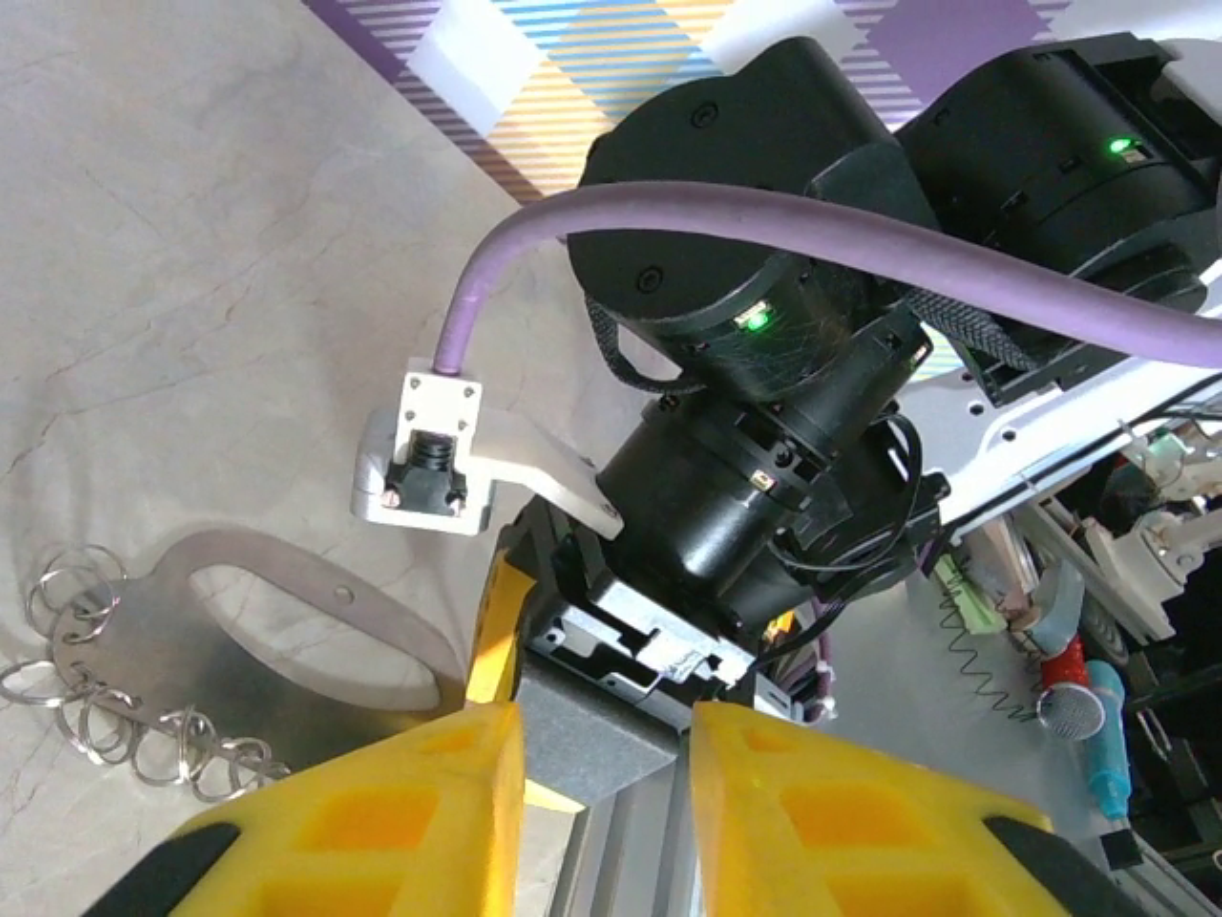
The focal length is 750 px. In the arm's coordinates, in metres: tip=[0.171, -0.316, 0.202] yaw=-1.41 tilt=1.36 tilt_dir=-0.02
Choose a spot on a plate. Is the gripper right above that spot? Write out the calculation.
Plate: pixel (155, 640)
Going straight down, the gripper lands: below the image
Error right in the image ≈ -0.039 m
Error up in the image ≈ 0.096 m
Image right, in the arm's axes = (cos(yaw), sin(yaw)) = (cos(-1.41), sin(-1.41)) = (0.160, -0.987)
Image up, in the arm's axes = (-sin(yaw), cos(yaw)) = (0.987, 0.160)
Move = error right · image right + error up · image up = -0.039 · (0.160, -0.987) + 0.096 · (0.987, 0.160) = (0.089, 0.054) m
Goal = tip + move = (0.171, -0.316) + (0.089, 0.054) = (0.260, -0.262) m
Length of the move = √(0.089² + 0.054²) = 0.104 m
Lined up (within 0.02 m)? 0.104 ≥ 0.02, so no
